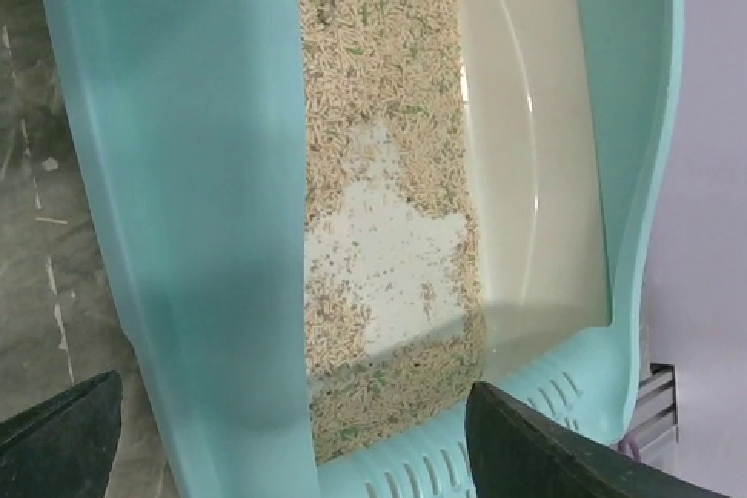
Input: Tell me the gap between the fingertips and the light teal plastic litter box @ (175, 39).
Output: 115 millimetres
